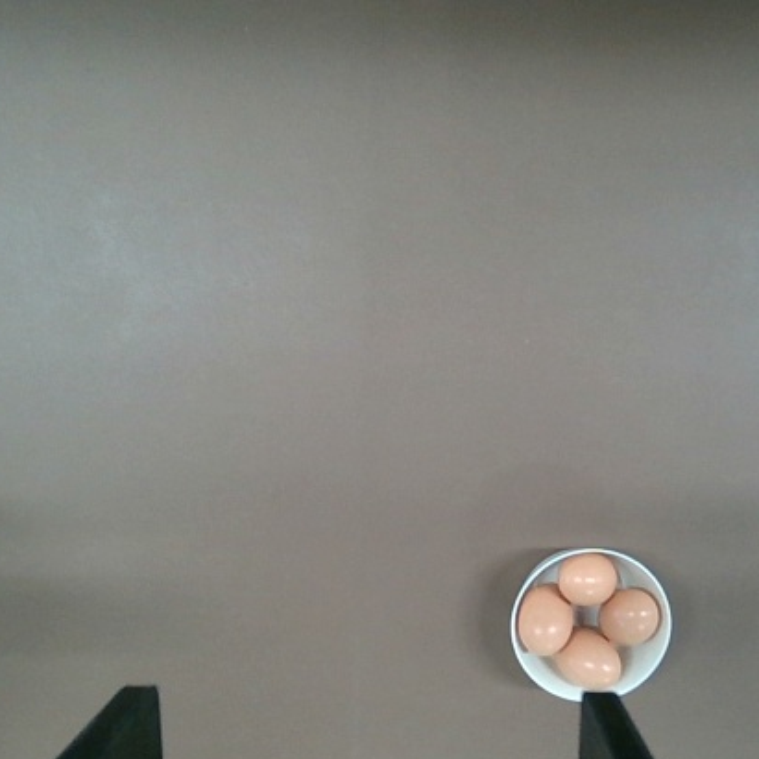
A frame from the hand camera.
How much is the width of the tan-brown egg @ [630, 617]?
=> 4.4 cm
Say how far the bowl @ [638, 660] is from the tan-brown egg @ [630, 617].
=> 4.0 cm
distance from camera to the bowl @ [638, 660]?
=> 54.0 cm
